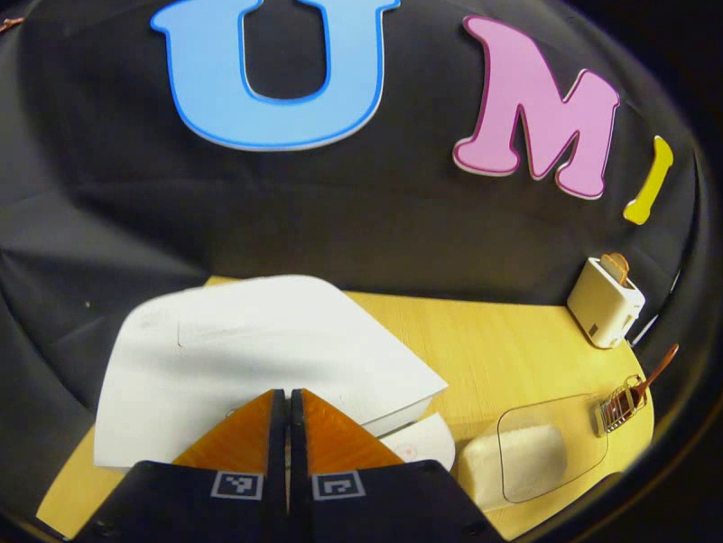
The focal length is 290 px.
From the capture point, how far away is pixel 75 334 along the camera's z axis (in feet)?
1.367

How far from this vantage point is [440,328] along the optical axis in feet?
1.921

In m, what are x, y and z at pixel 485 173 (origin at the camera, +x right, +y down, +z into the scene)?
(0.203, -0.169, 0.403)

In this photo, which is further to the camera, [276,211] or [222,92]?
[276,211]

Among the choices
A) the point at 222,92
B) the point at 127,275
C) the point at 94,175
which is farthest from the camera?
the point at 127,275

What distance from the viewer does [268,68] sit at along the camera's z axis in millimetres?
271

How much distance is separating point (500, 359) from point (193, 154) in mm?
688

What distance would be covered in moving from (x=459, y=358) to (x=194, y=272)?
0.595m

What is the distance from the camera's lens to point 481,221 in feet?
1.574

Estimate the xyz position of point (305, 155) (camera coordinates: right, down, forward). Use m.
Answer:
(-0.071, -0.186, 0.374)

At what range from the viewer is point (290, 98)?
308 millimetres

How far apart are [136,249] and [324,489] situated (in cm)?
63.6

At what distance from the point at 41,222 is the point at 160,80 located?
1.338ft

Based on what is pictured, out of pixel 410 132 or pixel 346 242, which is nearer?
pixel 410 132

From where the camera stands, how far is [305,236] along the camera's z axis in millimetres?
493

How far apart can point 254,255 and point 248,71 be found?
37.4 centimetres

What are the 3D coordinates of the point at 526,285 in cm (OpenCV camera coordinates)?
(41.2, 3.6, 62.9)

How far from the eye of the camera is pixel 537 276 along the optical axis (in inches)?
24.04

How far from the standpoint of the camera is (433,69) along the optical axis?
288mm

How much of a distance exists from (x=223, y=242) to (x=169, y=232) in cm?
11.4

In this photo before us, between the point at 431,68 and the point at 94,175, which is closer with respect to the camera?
the point at 431,68

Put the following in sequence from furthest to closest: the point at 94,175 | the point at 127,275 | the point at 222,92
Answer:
the point at 127,275 > the point at 94,175 > the point at 222,92

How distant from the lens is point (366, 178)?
0.409m
